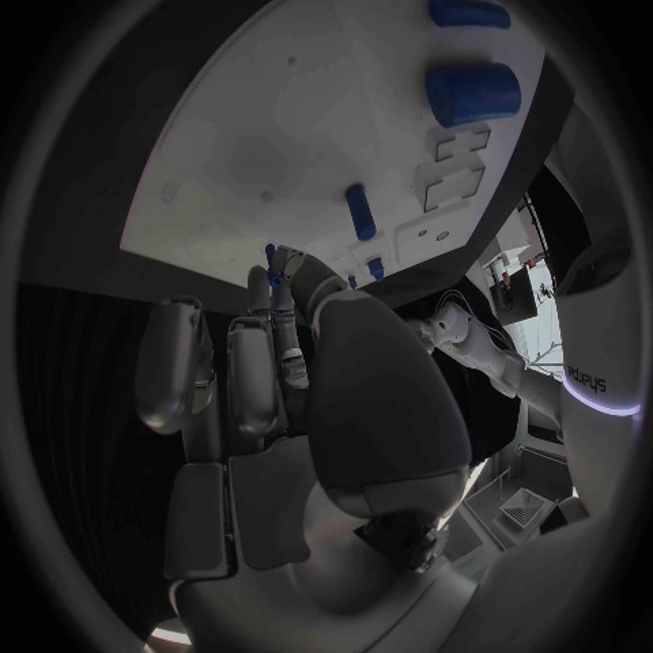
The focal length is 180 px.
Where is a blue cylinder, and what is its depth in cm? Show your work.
Location: (363, 223)
Edge pixels: (353, 185), (368, 238)
Apparent size = sqrt((368 - 353)^2 + (238 - 185)^2) = 55 px
Physical size ≈ 4.0 cm
Distance = focal length * physical size / apparent size = 180 * 4.0 / 55 = 13.1 cm
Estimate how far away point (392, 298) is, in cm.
57.4
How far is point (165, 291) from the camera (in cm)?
19.2
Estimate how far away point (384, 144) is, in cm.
11.1
